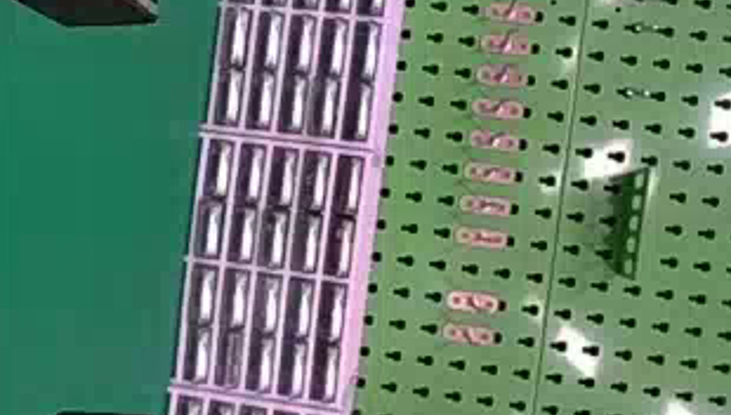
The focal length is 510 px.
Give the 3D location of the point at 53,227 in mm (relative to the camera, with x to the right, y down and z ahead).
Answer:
(-254, 17, 436)

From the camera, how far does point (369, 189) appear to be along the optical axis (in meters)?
0.679

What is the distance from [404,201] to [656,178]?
36.5cm

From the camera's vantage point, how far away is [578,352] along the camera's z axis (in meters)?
0.741

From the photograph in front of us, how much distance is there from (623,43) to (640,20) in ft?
0.143

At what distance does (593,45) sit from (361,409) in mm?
660

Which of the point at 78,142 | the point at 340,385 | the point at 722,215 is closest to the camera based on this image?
the point at 78,142

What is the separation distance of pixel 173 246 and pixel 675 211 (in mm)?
704

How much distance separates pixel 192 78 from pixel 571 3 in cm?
56.0

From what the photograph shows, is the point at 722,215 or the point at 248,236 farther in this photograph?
the point at 722,215

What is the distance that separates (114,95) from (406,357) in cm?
52.9

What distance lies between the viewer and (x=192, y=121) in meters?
0.642

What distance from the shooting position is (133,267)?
1.825ft

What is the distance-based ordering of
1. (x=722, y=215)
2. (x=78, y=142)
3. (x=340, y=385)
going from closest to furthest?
(x=78, y=142)
(x=340, y=385)
(x=722, y=215)

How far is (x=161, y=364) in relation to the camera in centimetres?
63.3

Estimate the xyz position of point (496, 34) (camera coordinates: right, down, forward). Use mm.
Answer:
(202, -266, 773)

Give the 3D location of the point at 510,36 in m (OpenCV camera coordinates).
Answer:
(0.223, -0.262, 0.770)

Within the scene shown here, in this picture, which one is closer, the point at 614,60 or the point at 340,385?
the point at 340,385

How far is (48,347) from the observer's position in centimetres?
44.8

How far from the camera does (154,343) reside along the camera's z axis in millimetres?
616

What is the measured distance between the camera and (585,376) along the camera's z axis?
737 mm

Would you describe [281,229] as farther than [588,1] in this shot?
No

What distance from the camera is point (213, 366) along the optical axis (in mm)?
655
